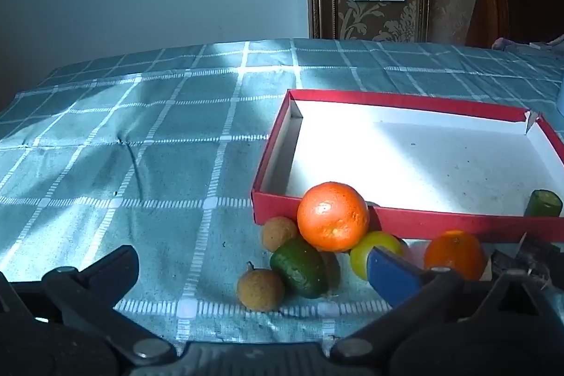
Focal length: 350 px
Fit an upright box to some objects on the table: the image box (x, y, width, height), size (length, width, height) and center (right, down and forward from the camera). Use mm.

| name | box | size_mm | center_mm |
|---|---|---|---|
| brown longan fruit | [237, 269, 48, 43] | [28, 21, 25] | [-12, 66, 206] |
| green avocado | [270, 236, 58, 62] | [36, 25, 28] | [14, 55, 216] |

